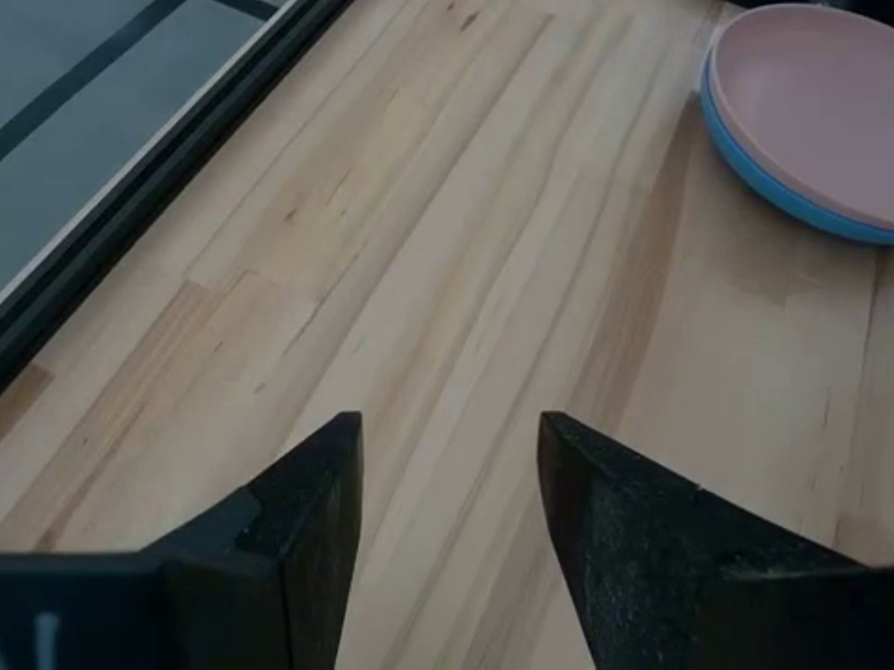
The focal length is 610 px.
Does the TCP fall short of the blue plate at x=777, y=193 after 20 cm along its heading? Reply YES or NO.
YES
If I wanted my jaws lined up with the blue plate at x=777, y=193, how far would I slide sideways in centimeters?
right 20.1 cm
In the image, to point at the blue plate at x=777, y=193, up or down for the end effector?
up
